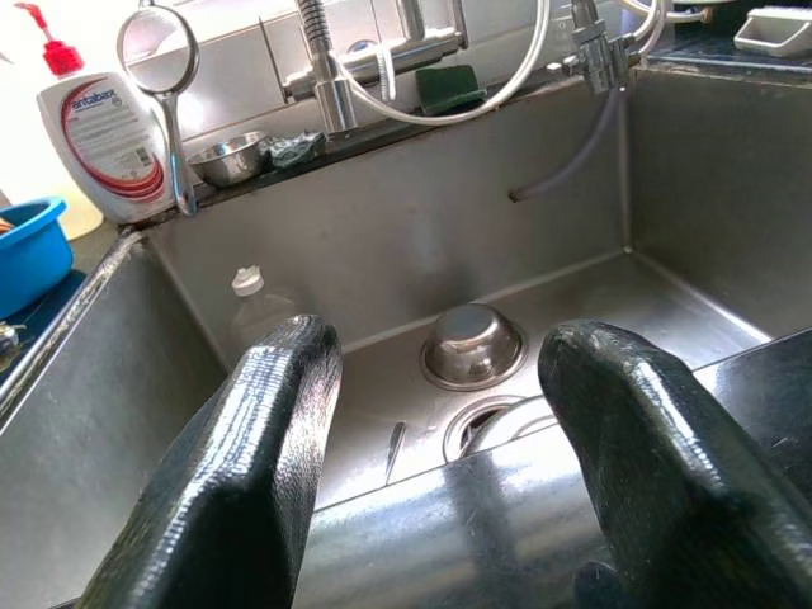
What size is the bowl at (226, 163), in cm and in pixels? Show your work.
True size ~ 7.2 cm
Opposite edges: (198, 174), (266, 149)
Size in pixels = sqrt((266 - 198)**2 + (174 - 149)**2) = 72 px
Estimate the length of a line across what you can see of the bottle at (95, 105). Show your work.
True size ~ 8.0 cm
Opposite edges: (45, 125), (133, 91)
Size in pixels = sqrt((133 - 45)**2 + (125 - 91)**2) = 94 px
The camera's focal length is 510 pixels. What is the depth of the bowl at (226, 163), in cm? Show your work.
Depth = focal length * true size / size in pixels = 510 * 7.2 / 72 = 51.0 cm
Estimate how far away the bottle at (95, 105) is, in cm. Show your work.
Depth = focal length * true size / size in pixels = 510 * 8.0 / 94 = 43.4 cm
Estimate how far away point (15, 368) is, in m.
0.29
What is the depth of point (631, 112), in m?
0.54
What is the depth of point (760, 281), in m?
0.45
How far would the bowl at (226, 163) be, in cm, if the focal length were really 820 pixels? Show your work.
Depth = focal length * true size / size in pixels = 820 * 7.2 / 72 = 82.0 cm
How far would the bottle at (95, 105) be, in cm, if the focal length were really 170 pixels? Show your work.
Depth = focal length * true size / size in pixels = 170 * 8.0 / 94 = 14.5 cm
